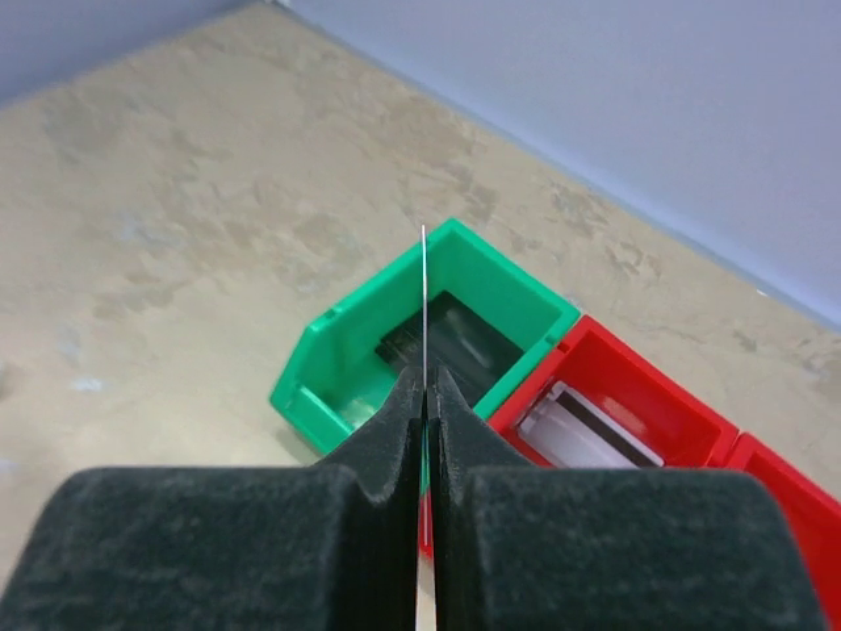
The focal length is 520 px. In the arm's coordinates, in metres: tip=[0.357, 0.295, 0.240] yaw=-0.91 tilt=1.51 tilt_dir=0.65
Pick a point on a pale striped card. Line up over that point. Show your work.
Pale striped card: at (578, 427)
Spot straight below the gripper: (391, 546)
Offset right in the image ≈ 0.135 m
Offset up in the image ≈ 0.082 m
Image right, in the arm's axes = (cos(yaw), sin(yaw)) = (cos(-0.91), sin(-0.91)) = (0.614, -0.790)
Image up, in the arm's axes = (-sin(yaw), cos(yaw)) = (0.790, 0.614)
Move = offset right · image right + offset up · image up = 0.135 · (0.614, -0.790) + 0.082 · (0.790, 0.614) = (0.148, -0.056) m
Goal = tip + move = (0.357, 0.295) + (0.148, -0.056) = (0.505, 0.239) m
Length of the move = √(0.148² + (-0.056)²) = 0.158 m
Lined up already (within 0.02 m)? 0.158 ≥ 0.02, so no
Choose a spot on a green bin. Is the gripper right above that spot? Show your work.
Green bin: at (323, 380)
Spot straight below the gripper: (391, 546)
Offset right in the image ≈ -0.053 m
Offset up in the image ≈ 0.105 m
Image right, in the arm's axes = (cos(yaw), sin(yaw)) = (cos(-0.91), sin(-0.91)) = (0.614, -0.790)
Image up, in the arm's axes = (-sin(yaw), cos(yaw)) = (0.790, 0.614)
Move = offset right · image right + offset up · image up = -0.053 · (0.614, -0.790) + 0.105 · (0.790, 0.614) = (0.050, 0.106) m
Goal = tip + move = (0.357, 0.295) + (0.050, 0.106) = (0.407, 0.401) m
Length of the move = √(0.050² + 0.106²) = 0.117 m
Lined up (within 0.02 m)? 0.117 ≥ 0.02, so no
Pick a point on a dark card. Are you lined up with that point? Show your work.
Dark card: at (454, 341)
Spot straight below the gripper: (391, 546)
Offset right in the image ≈ 0.044 m
Offset up in the image ≈ 0.152 m
Image right, in the arm's axes = (cos(yaw), sin(yaw)) = (cos(-0.91), sin(-0.91)) = (0.614, -0.790)
Image up, in the arm's axes = (-sin(yaw), cos(yaw)) = (0.790, 0.614)
Move = offset right · image right + offset up · image up = 0.044 · (0.614, -0.790) + 0.152 · (0.790, 0.614) = (0.147, 0.059) m
Goal = tip + move = (0.357, 0.295) + (0.147, 0.059) = (0.504, 0.354) m
Length of the move = √(0.147² + 0.059²) = 0.158 m
Lined up (within 0.02 m)? 0.158 ≥ 0.02, so no
